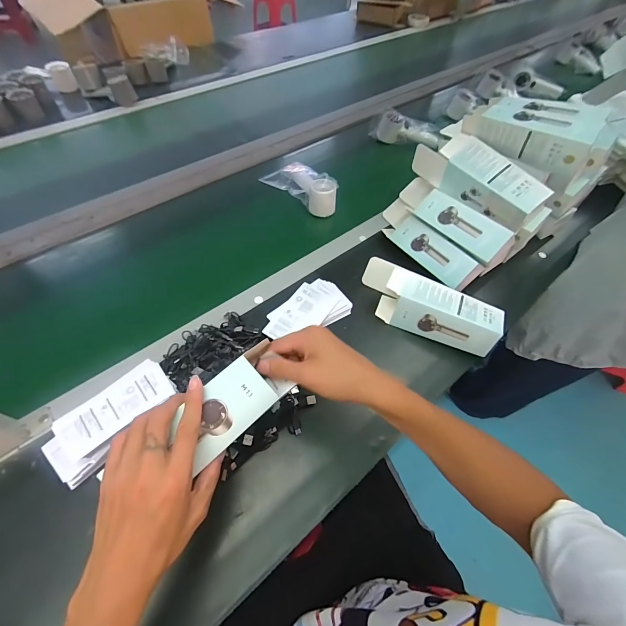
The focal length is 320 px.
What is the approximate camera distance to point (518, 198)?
0.52 meters

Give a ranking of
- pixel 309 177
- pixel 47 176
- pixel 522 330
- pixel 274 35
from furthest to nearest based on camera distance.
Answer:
pixel 274 35
pixel 47 176
pixel 522 330
pixel 309 177

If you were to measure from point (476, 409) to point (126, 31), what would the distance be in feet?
6.26

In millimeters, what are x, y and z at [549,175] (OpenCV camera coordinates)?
(442, -258, 600)

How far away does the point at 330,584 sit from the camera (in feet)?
1.86

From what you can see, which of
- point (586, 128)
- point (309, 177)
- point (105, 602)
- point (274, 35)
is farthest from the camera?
point (274, 35)

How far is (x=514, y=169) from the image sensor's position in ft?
1.73

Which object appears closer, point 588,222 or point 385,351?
point 385,351

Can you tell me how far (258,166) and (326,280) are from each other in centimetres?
41.5

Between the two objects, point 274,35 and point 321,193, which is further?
point 274,35

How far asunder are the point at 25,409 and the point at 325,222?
1.971 ft

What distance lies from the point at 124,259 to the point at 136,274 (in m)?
0.04

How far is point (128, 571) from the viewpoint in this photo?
235 mm

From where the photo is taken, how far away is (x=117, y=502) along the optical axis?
9.79 inches

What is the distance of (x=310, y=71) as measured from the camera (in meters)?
1.16

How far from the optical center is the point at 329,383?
0.985ft

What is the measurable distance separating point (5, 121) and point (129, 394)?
882mm

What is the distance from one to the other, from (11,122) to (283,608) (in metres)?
1.24

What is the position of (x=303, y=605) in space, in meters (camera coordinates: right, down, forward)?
(-0.017, 0.506, 0.555)

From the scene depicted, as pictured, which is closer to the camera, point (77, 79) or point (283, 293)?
point (283, 293)

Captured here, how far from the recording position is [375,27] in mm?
1428

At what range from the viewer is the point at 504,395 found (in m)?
1.32

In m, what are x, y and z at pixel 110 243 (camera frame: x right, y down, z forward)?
(-0.399, -0.137, 0.630)
